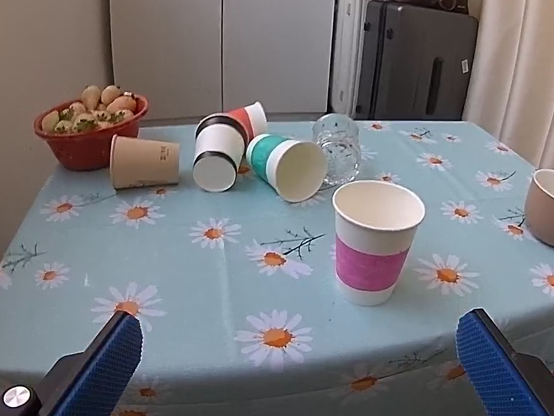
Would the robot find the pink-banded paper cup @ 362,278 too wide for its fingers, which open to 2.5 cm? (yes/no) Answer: yes
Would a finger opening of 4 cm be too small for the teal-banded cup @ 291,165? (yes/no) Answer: yes
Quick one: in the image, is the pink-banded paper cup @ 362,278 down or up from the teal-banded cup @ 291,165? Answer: down
